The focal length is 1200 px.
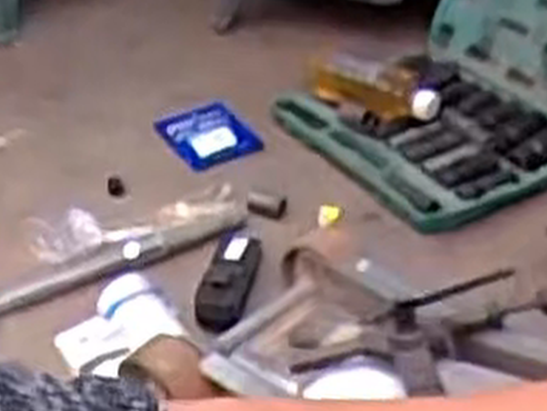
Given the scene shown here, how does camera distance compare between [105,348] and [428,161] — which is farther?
[428,161]

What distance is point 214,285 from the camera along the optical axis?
1191 mm

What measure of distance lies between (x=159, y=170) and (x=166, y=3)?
40.2 cm

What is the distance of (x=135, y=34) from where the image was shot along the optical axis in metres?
1.643

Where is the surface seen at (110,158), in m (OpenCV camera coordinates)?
(-0.188, -0.054, 1.383)

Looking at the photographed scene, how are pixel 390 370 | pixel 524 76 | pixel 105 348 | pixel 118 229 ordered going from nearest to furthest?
1. pixel 390 370
2. pixel 105 348
3. pixel 118 229
4. pixel 524 76

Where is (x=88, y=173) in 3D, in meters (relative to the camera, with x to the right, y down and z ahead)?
(-0.209, -0.036, 1.358)

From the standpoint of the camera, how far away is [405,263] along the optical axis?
120.6cm

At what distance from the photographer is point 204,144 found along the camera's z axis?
1.454 metres

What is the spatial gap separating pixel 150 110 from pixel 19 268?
15.29 inches

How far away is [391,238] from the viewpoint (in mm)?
1283

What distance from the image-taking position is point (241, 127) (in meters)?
1.466

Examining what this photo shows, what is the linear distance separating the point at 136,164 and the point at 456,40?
46.9 cm

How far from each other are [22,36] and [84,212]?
0.473 metres

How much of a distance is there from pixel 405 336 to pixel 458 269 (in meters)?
0.192

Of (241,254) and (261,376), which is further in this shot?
(241,254)

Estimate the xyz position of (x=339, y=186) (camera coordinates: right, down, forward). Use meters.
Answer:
(0.074, -0.022, 1.365)

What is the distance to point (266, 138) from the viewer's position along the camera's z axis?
1463mm

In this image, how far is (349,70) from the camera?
1426mm

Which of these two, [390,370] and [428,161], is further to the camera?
[428,161]

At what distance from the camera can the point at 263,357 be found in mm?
1054

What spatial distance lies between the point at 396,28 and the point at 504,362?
700mm

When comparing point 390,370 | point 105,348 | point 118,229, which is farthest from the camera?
point 118,229
